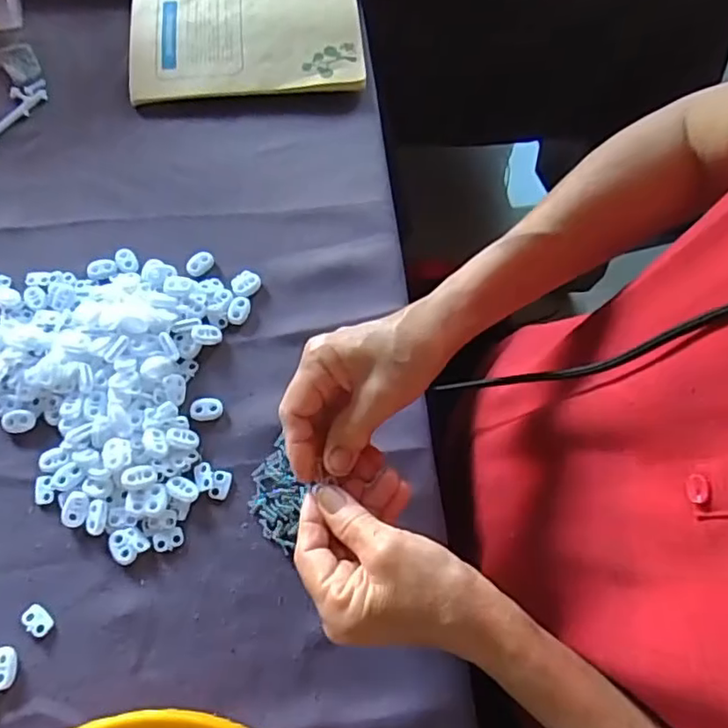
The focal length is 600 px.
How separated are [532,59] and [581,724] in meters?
0.654

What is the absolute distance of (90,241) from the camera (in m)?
0.471

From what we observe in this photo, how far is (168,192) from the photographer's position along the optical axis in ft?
1.610

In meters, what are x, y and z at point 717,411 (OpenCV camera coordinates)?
(0.149, 0.020, 0.262)

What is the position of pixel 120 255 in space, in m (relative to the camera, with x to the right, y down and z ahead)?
(-0.190, -0.085, 0.461)

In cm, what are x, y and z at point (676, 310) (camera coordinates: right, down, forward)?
(15.0, -2.6, 29.8)

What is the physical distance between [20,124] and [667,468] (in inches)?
22.28

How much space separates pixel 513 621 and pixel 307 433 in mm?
141

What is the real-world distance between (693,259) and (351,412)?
0.188m

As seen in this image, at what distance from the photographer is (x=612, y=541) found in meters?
0.315

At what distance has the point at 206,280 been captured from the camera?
1.486 ft

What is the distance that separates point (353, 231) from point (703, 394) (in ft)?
0.971

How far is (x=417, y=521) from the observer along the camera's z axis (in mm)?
400

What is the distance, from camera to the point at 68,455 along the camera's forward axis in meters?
0.398

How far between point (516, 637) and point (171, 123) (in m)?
0.477

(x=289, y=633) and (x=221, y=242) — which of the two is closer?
(x=289, y=633)

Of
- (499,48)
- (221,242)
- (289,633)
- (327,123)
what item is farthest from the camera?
(499,48)

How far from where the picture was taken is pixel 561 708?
0.287 meters

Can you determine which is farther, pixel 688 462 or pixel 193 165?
pixel 193 165

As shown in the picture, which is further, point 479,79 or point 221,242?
point 479,79

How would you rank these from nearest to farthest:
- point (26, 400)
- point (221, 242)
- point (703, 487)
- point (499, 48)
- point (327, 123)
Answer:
1. point (703, 487)
2. point (26, 400)
3. point (221, 242)
4. point (327, 123)
5. point (499, 48)

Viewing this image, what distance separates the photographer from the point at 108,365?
1.363ft

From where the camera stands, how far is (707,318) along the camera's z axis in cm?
26.7
